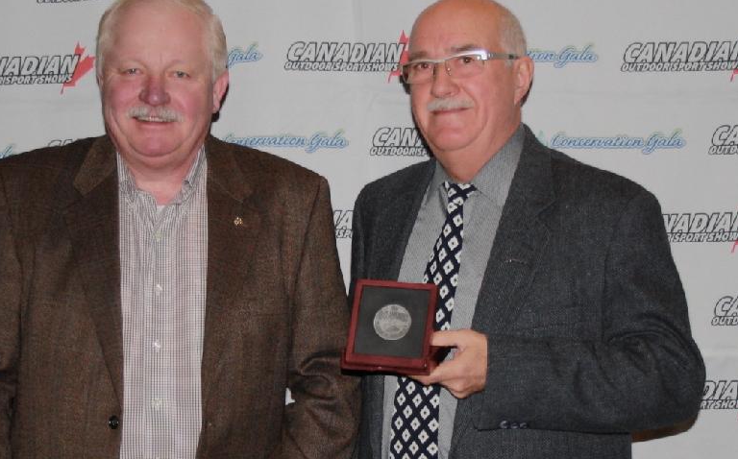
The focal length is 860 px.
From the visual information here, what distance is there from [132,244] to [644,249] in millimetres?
1431

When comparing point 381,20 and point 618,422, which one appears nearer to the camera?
point 618,422

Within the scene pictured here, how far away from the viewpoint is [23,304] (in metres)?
2.34

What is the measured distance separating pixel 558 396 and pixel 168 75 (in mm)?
1399

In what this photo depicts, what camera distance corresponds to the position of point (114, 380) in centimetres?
227

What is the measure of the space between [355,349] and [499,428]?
490mm

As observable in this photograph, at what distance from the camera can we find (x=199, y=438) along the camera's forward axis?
7.62ft

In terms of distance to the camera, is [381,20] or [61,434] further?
[381,20]

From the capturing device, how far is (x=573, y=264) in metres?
2.44

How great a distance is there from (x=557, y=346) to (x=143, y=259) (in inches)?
45.9

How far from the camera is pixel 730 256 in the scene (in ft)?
11.1

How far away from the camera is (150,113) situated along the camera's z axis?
239 cm

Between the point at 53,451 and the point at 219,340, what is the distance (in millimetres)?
532

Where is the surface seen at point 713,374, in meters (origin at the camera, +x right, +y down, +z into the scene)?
(1.35, 0.57, 3.42)

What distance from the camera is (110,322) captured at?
2289mm

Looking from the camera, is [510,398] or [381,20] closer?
[510,398]

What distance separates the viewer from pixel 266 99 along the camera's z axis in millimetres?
3405

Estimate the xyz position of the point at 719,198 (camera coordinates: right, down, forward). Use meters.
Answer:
(1.36, -0.12, 3.38)

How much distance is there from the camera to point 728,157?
3.38 meters

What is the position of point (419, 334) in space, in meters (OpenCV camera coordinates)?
(0.12, 0.26, 2.12)

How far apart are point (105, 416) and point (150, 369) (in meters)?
0.17
